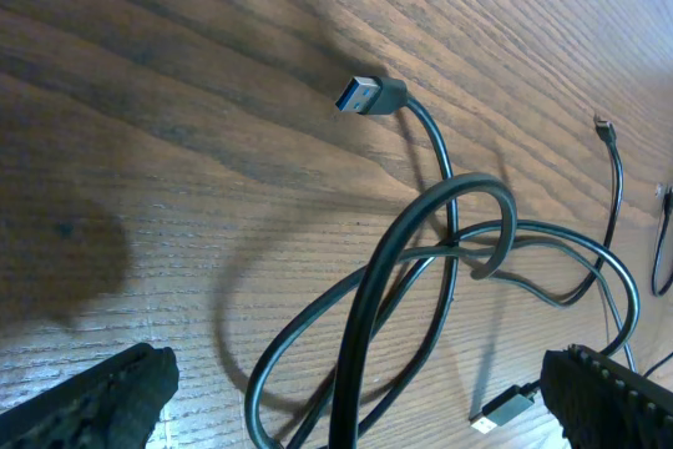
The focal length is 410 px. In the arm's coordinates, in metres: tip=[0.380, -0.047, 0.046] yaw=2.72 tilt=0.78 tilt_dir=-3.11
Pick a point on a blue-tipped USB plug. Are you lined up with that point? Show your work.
Blue-tipped USB plug: at (370, 95)
Where the gripper would land if lowered vertically: (247, 306)
Gap right in the picture ~ 0.045 m
Gap up in the picture ~ 0.073 m
Picture right, in the arm's axes = (cos(yaw), sin(yaw)) = (cos(2.72), sin(2.72)) = (-0.912, 0.409)
Picture up, in the arm's axes = (-sin(yaw), cos(yaw)) = (-0.409, -0.912)
Move = gap right * picture right + gap up * picture up = 0.045 * (-0.912, 0.409) + 0.073 * (-0.409, -0.912) = (-0.071, -0.048) m
Goal = tip + move = (0.380, -0.047) + (-0.071, -0.048) = (0.309, -0.095) m
Length of the move = sqrt((-0.071)**2 + (-0.048)**2) = 0.086 m
Lined up (within 0.02 m)? 0.086 >= 0.02, so no
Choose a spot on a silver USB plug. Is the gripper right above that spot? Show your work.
Silver USB plug: at (505, 408)
Where the gripper would land if lowered vertically: (247, 306)
Gap right in the picture ~ 0.150 m
Gap up in the picture ~ -0.092 m
Picture right, in the arm's axes = (cos(yaw), sin(yaw)) = (cos(2.72), sin(2.72)) = (-0.912, 0.409)
Picture up, in the arm's axes = (-sin(yaw), cos(yaw)) = (-0.409, -0.912)
Move = gap right * picture right + gap up * picture up = 0.150 * (-0.912, 0.409) + (-0.092) * (-0.409, -0.912) = (-0.099, 0.145) m
Goal = tip + move = (0.380, -0.047) + (-0.099, 0.145) = (0.281, 0.098) m
Length of the move = sqrt((-0.099)**2 + 0.145**2) = 0.176 m
Lined up (within 0.02 m)? 0.176 >= 0.02, so no
